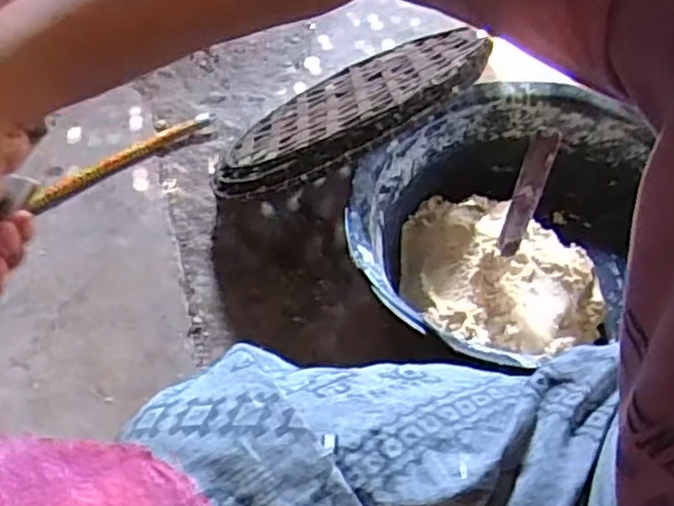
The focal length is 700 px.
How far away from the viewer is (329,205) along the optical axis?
103.1cm

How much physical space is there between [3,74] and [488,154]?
2.529 ft

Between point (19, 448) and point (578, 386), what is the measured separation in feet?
1.205

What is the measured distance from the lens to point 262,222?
3.432ft

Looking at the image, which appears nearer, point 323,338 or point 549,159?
point 549,159

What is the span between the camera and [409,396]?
0.512 m

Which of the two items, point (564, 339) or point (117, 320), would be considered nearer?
point (564, 339)

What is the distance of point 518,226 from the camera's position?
0.747 meters

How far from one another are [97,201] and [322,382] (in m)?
0.674

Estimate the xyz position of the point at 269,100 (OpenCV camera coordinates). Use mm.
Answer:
(-115, -260, 1198)

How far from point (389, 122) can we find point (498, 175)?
0.848 ft

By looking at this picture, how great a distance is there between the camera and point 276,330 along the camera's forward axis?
928 mm

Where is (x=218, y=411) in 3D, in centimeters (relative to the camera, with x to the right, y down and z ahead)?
(-8.5, 11.3, 50.4)

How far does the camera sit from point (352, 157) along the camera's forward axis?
794mm

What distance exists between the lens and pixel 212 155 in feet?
3.755

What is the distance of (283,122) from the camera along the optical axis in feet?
3.506

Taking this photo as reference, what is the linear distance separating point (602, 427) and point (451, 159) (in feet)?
1.739

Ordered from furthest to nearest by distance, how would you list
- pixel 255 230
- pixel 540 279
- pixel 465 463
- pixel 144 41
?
pixel 255 230 → pixel 540 279 → pixel 465 463 → pixel 144 41

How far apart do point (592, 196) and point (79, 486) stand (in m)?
0.762

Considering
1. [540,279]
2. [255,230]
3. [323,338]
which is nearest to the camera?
[540,279]

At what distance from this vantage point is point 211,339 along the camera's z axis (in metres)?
0.941

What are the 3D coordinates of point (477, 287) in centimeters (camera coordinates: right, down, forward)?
(16.0, 3.9, 79.8)
